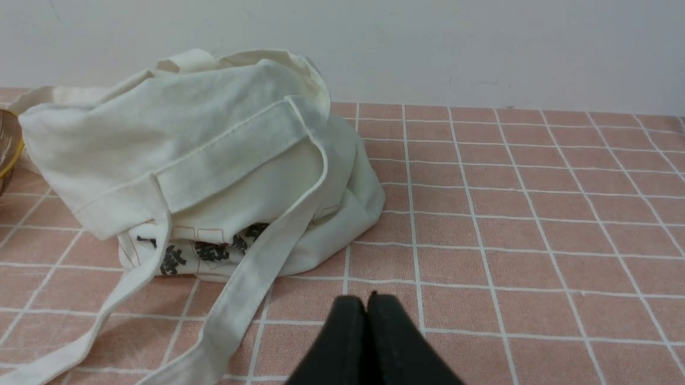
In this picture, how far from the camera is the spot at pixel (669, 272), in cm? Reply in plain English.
It's 37.7 cm away.
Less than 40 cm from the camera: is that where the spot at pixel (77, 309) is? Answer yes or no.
yes
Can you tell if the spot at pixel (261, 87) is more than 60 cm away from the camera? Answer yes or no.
no
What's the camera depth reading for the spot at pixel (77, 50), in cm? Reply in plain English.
Looks like 54.6 cm.
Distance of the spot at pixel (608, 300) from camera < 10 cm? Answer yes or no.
no
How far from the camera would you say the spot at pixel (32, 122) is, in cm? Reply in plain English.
Roughly 28.7 cm.
